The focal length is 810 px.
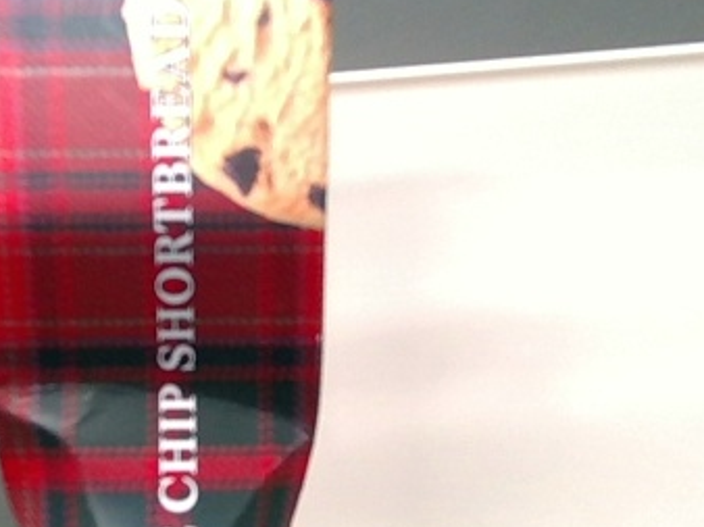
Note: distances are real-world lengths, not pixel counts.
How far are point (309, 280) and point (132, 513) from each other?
3.2 cm

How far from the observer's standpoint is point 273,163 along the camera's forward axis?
8.6cm

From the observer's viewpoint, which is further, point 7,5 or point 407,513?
point 407,513

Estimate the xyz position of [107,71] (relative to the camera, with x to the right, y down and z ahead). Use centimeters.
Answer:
(-2.5, -2.0, 8.1)

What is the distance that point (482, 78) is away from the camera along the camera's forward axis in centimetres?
35.7

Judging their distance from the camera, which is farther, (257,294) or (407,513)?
(407,513)

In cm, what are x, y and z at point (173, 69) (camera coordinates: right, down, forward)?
(-1.8, -2.0, 8.2)

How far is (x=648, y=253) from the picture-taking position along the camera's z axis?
1.230 feet

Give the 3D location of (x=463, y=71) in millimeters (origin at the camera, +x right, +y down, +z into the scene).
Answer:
(46, -81, 355)

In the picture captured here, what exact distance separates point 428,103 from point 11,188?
29.0 cm

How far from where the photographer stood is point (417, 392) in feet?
1.244

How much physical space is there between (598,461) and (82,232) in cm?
35.4

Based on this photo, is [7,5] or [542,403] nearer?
[7,5]

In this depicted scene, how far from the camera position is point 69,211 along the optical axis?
0.082 m

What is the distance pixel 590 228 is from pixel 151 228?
0.314 meters

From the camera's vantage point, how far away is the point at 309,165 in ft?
0.286

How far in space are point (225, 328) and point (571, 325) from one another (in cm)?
31.3

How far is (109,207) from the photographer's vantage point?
8.2 cm

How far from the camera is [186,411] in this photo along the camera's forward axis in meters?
0.085

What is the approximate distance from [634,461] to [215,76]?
360 mm

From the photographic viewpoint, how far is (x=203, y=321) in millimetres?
85
